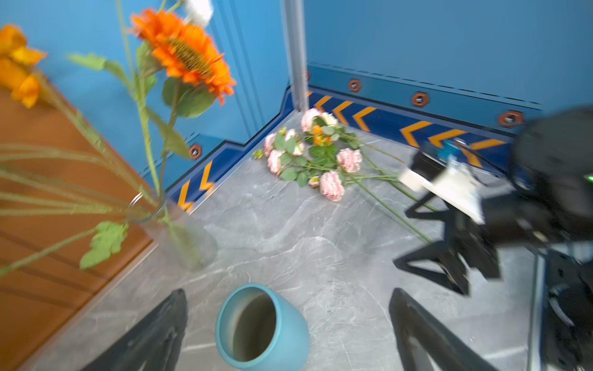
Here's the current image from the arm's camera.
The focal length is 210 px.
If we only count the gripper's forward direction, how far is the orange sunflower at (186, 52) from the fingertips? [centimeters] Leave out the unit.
19.3
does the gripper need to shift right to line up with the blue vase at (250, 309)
no
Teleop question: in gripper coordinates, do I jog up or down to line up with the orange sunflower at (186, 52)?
up
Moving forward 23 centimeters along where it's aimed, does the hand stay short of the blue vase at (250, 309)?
no
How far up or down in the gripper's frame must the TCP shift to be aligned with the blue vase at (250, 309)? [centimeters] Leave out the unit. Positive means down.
16.2
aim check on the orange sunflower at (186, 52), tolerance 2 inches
no
